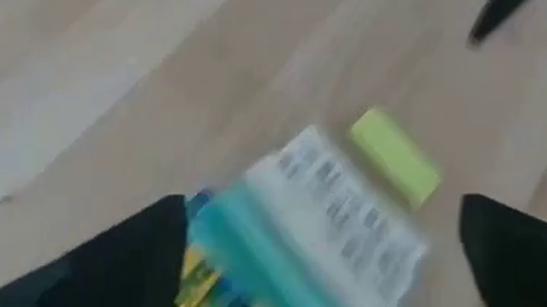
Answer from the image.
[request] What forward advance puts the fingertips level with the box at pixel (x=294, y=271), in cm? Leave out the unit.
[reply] 4.0
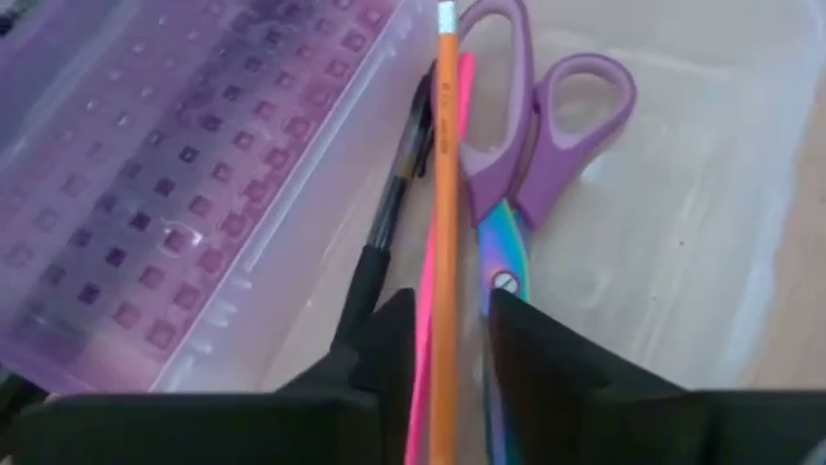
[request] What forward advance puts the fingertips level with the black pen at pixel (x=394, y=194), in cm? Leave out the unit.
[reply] 5.9
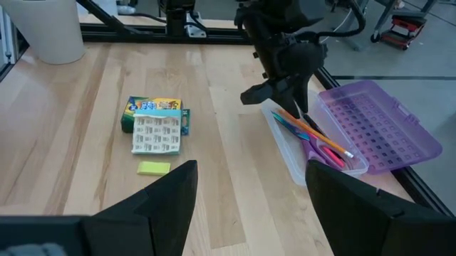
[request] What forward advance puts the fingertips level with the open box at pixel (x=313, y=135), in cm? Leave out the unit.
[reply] 31.5
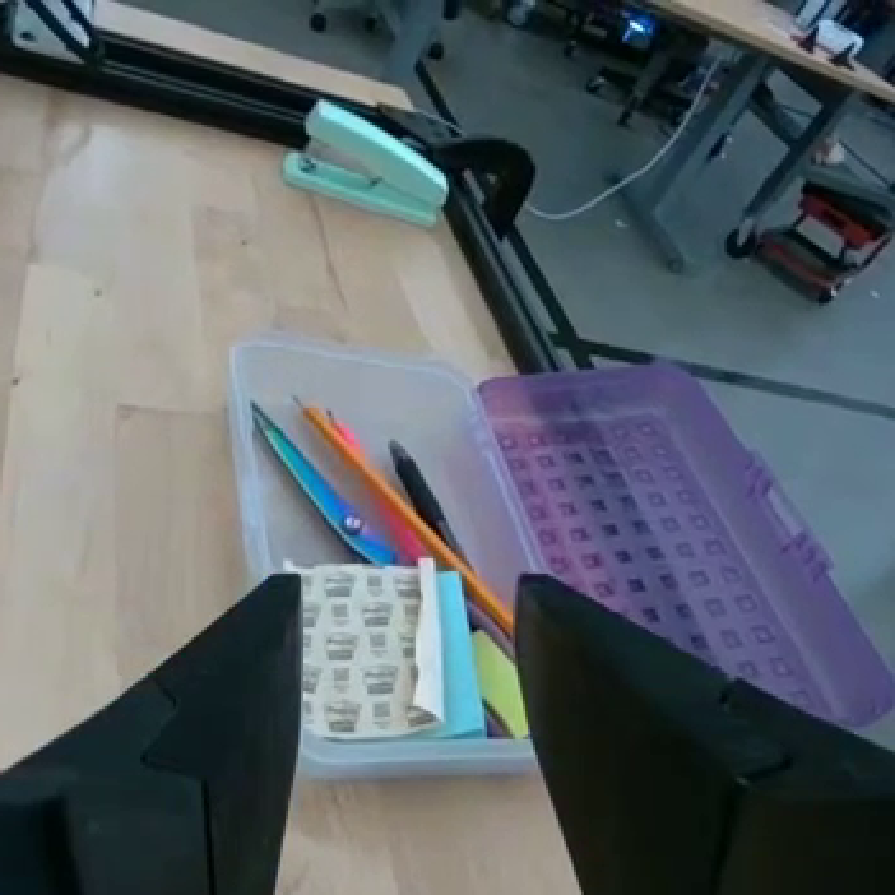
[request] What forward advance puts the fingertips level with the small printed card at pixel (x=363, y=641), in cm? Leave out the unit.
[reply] 17.8
